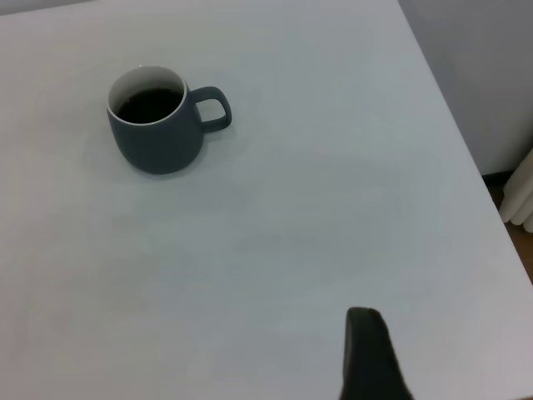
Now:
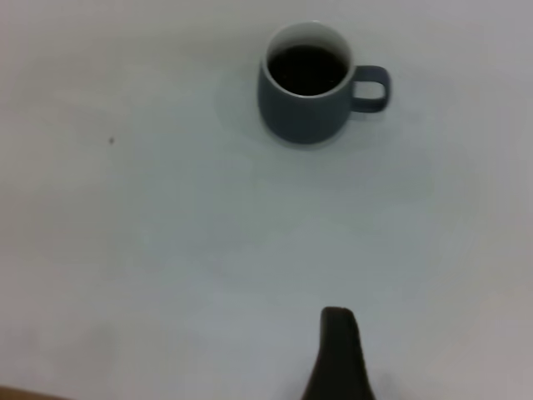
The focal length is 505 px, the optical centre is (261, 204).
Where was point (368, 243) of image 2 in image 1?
[256, 232]
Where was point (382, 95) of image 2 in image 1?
[224, 112]
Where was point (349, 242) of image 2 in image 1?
[239, 236]
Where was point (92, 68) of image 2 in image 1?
out of view
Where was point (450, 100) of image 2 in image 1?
[282, 102]
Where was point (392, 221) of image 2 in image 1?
[269, 207]
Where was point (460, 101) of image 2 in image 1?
[291, 99]
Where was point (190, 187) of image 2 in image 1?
[81, 241]
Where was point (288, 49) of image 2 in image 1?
[131, 98]
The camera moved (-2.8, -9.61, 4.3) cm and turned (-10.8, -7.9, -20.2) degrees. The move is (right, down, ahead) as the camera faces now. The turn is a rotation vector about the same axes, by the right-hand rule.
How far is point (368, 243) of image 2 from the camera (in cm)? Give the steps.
Match in image 1: (256, 232)
Lens distortion: small
Corrected for the turn = (256, 232) rotated by (10.8, 7.9, 20.2) degrees = (332, 147)
Shift in y = 147 - 243 = -96 px
Pixels from centre = 147 - 204 = -57 px
Depth = (focal length · move down - pixels from centre · move ahead) / shift = (505 · (-9.61) - (-57) · 4.3) / (-96) = (-4853.05 - (-245.1)) / (-96) = -4607.95 / (-96) = 48.0 cm
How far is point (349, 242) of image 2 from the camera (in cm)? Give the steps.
Match in image 1: (239, 236)
Lens distortion: small
Corrected for the turn = (239, 236) rotated by (10.8, 7.9, 20.2) degrees = (315, 145)
Shift in y = 145 - 242 = -97 px
Pixels from centre = 145 - 204 = -59 px
Depth = (focal length · move down - pixels from centre · move ahead) / shift = (505 · (-9.61) - (-59) · 4.3) / (-97) = (-4853.05 - (-253.7)) / (-97) = -4599.35 / (-97) = 47.4 cm
